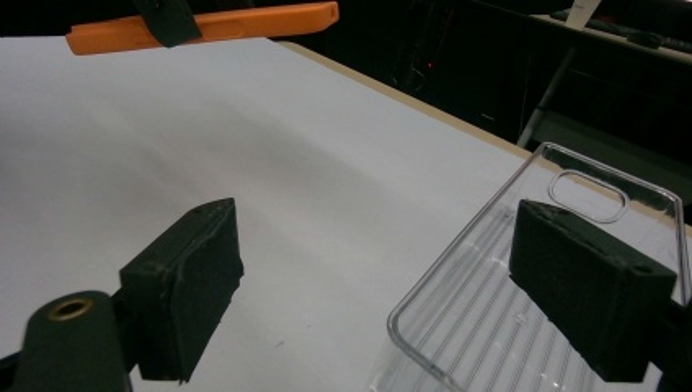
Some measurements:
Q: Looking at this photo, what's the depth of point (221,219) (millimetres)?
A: 83
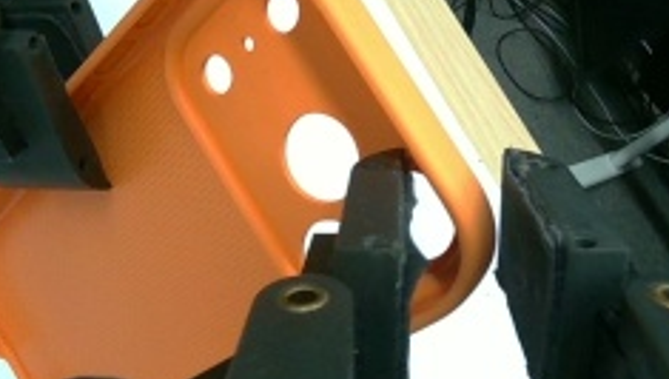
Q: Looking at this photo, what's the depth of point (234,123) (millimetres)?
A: 125
